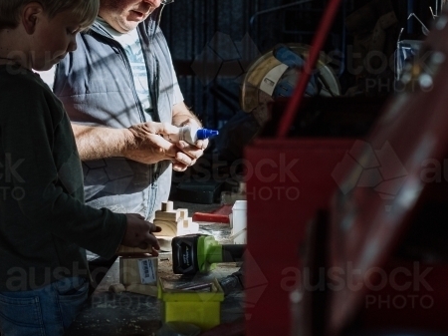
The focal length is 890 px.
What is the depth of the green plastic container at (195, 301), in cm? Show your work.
Opposite edges: (158, 296), (224, 296)
True span parallel to the image plane ~ 14.2 cm
Span in pixels = 224 - 158 = 66 px
Depth = focal length * true span / span in pixels = 890 * 14.2 / 66 = 191.5 cm
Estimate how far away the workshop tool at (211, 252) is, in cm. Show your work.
Opposite edges: (171, 252), (245, 248)
True span parallel to the image plane ~ 18.7 cm
Span in pixels = sqrt((245 - 171)**2 + (252 - 248)**2) = 74 px
Depth = focal length * true span / span in pixels = 890 * 18.7 / 74 = 224.9 cm
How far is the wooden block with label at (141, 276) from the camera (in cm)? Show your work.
Opposite edges: (148, 256), (148, 296)
True span parallel to the image plane ~ 10.1 cm
Span in pixels = 296 - 256 = 40 px
Depth = focal length * true span / span in pixels = 890 * 10.1 / 40 = 224.7 cm
